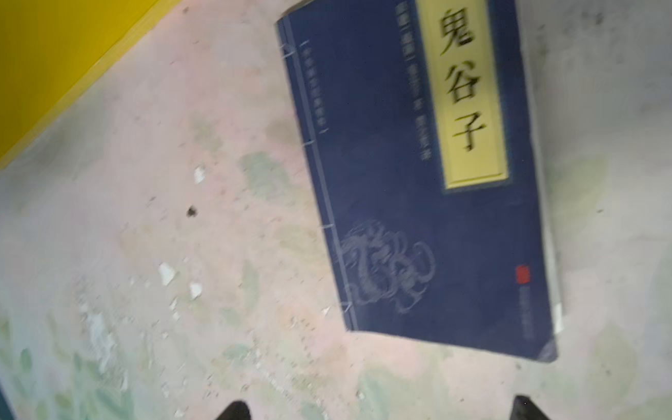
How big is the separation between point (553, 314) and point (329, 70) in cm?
16.9

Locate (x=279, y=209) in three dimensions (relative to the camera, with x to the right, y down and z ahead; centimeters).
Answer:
(-3.8, 0.0, 24.8)

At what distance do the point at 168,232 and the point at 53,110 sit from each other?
0.16m

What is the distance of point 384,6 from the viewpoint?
0.18 meters

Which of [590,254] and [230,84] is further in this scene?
[230,84]

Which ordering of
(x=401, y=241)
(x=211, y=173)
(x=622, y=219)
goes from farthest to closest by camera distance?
(x=211, y=173), (x=401, y=241), (x=622, y=219)

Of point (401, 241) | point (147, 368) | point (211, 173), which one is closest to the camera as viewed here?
point (401, 241)

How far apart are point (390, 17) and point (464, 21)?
38 mm

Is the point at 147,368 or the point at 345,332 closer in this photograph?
the point at 345,332

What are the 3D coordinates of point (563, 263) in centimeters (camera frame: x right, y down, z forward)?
(11.5, 2.5, 16.3)

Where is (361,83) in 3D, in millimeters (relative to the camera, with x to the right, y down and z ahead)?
(15, -65, 192)

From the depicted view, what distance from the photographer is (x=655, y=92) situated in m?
0.13

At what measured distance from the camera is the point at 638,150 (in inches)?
5.47

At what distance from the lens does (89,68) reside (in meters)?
0.30

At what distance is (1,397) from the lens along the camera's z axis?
60.6 centimetres

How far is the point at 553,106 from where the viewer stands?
0.15 meters

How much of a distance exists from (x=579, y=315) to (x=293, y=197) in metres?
0.18

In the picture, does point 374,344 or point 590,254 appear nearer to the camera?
point 590,254

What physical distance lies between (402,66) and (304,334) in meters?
0.18

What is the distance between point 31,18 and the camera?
1.078 ft

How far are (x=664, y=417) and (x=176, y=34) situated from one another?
0.36m

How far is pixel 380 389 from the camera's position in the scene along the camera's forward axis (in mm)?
236

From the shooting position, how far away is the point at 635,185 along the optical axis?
14.2 centimetres
